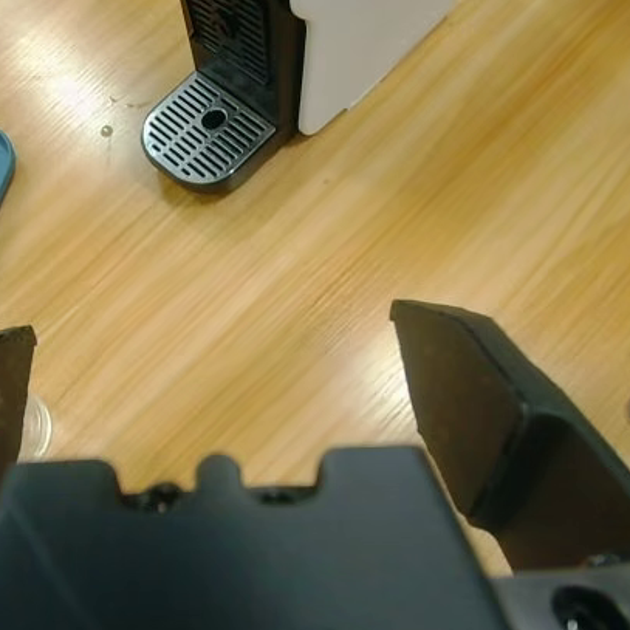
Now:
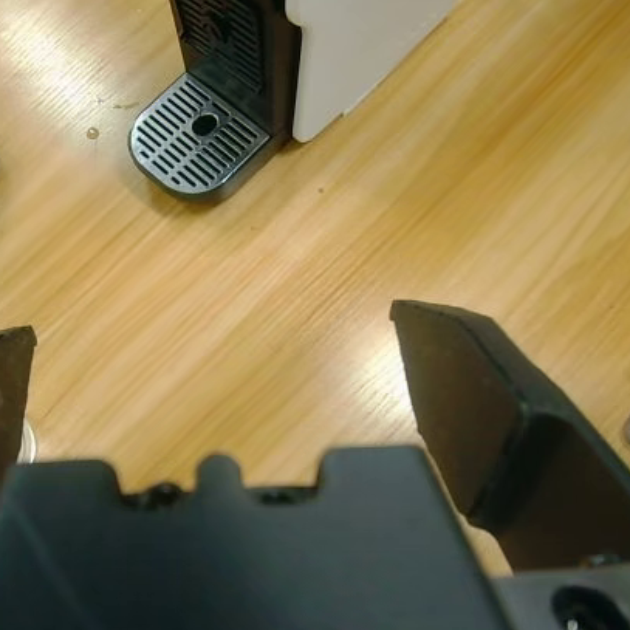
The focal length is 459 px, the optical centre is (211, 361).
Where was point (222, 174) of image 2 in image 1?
[230, 165]
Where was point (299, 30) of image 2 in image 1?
[303, 23]
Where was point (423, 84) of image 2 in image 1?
[424, 79]
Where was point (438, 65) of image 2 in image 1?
[439, 61]
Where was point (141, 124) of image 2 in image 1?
[153, 120]
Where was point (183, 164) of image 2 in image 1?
[193, 157]
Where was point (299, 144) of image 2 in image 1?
[305, 137]
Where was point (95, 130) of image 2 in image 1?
[108, 128]
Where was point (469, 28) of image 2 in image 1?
[469, 26]
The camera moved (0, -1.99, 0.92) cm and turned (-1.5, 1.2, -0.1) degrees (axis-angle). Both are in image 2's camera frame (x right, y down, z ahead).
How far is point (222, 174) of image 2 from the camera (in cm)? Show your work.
Same point in image 1: (230, 165)
Lens distortion: small
Corrected for the turn = (230, 165) rotated by (1.5, -1.2, 0.1) degrees = (221, 151)
Parallax in y = 151 - 174 = -23 px
Pixels from centre = 151 - 361 = -210 px
Depth = (focal length · move down - pixels from centre · move ahead) / parallax = (459 · (-1.99) - (-210) · 0.92) / (-23) = (-913.41 - (-193.2)) / (-23) = -720.21 / (-23) = 31.3 cm
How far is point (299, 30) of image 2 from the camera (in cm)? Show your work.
Same point in image 1: (303, 23)
Lens distortion: small
Corrected for the turn = (303, 23) rotated by (1.5, -1.2, 0.1) degrees = (295, 6)
Parallax in y = 6 - 30 = -24 px
Pixels from centre = 6 - 361 = -355 px
Depth = (focal length · move down - pixels from centre · move ahead) / parallax = (459 · (-1.99) - (-355) · 0.92) / (-24) = (-913.41 - (-326.6)) / (-24) = -586.81 / (-24) = 24.5 cm
